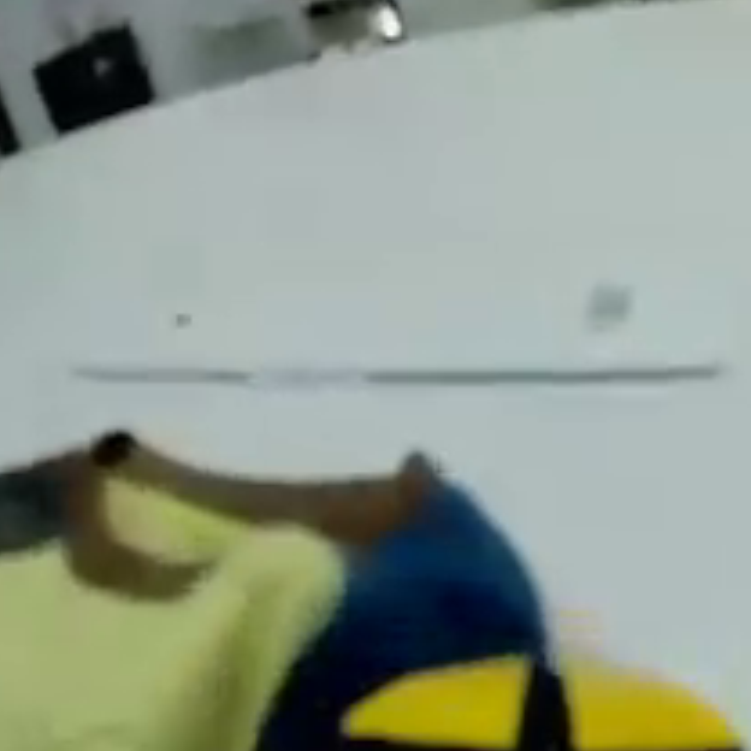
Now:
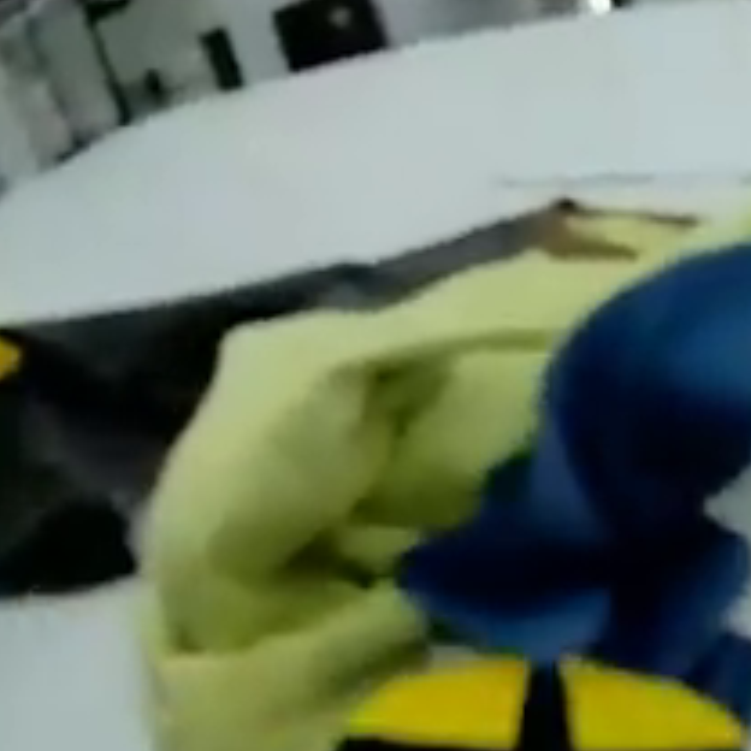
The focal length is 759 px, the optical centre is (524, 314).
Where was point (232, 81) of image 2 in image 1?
[7, 143]
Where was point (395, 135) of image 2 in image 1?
[48, 257]
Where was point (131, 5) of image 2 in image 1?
out of view
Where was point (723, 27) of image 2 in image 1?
[453, 70]
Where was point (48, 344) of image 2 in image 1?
moved
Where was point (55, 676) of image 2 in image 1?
out of view
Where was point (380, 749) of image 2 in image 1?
on the gripper
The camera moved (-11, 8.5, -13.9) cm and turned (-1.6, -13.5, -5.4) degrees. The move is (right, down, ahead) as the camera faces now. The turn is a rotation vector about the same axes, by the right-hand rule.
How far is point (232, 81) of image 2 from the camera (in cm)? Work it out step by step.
In image 1: (7, 143)
Lens distortion: too large to triangulate
Depth ≈ 324.2 cm
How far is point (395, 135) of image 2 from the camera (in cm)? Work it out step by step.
In image 1: (48, 257)
Lens distortion: too large to triangulate
Depth ≈ 71.3 cm
